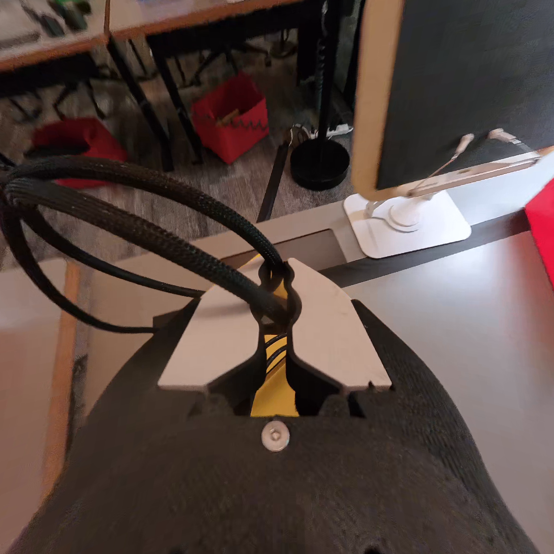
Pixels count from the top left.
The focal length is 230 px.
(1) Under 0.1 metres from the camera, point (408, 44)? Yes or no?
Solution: No
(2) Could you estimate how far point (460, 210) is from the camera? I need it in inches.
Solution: Roughly 19.7 inches from the viewpoint.
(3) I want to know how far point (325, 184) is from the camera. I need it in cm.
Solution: Close to 141.6 centimetres.
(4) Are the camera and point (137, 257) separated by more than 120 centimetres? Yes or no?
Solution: No
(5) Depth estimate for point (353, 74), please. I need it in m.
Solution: Its depth is about 1.611 metres.
